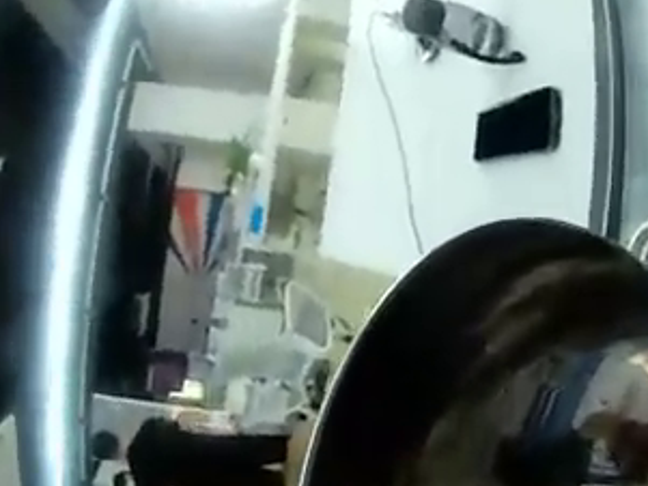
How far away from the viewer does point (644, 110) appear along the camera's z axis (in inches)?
10.94

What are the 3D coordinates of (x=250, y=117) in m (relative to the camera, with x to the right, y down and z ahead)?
(-0.904, -1.632, 5.668)

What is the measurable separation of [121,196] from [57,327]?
2.186 metres

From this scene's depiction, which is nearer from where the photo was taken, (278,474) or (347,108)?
(347,108)

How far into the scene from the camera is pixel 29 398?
10.074 feet

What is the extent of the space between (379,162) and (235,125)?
195.97 inches

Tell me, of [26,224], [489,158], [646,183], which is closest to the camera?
[646,183]

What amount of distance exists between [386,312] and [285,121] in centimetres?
367.9

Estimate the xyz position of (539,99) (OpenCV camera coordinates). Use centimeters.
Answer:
(24.8, -16.9, 46.7)

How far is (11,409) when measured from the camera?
2.754 metres

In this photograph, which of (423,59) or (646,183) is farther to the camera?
(423,59)

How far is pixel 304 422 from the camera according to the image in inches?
117.84

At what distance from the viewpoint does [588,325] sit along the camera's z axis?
172 millimetres

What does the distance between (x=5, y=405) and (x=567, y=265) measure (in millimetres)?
3728

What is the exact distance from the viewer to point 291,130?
143.93 inches

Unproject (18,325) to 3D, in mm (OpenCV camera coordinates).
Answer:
(-2402, 596, 2975)

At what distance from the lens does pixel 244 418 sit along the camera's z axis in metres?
2.995

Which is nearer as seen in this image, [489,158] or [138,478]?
[489,158]

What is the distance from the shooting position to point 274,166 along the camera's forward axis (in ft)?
12.772

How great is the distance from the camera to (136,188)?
530.8 centimetres

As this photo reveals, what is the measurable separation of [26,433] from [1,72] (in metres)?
2.869

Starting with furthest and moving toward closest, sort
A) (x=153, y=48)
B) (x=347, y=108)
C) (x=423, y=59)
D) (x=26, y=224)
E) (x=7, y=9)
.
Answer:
(x=153, y=48)
(x=26, y=224)
(x=7, y=9)
(x=347, y=108)
(x=423, y=59)

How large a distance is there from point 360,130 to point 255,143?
11.242ft
